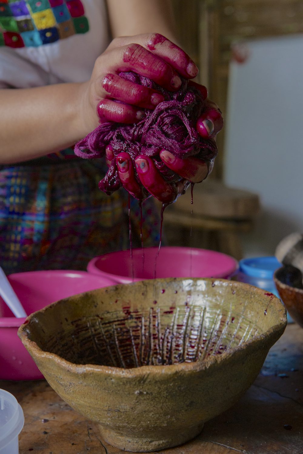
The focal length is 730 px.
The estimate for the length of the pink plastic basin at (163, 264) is 24.1 cm.
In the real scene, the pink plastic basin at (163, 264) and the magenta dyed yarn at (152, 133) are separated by 43.7 cm, point to point.
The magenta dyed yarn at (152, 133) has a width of 14.3 cm.
